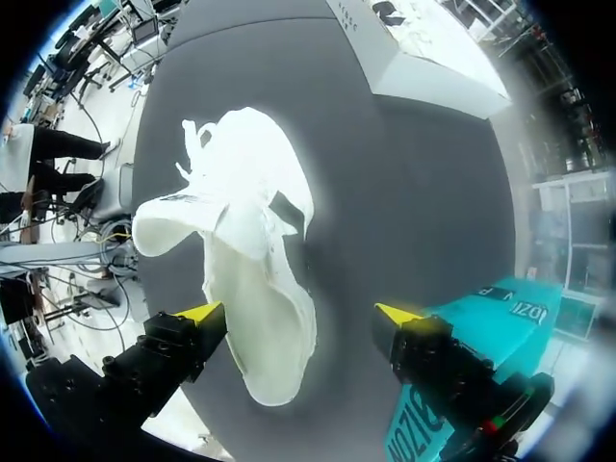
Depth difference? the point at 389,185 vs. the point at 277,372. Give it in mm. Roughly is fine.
95 mm
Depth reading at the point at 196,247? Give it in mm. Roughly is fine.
233 mm
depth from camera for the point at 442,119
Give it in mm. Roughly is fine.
242 mm
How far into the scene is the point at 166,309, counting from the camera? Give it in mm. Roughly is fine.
231 mm
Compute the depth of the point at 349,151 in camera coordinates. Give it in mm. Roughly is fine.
238 mm
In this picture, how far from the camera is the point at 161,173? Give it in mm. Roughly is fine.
231 mm
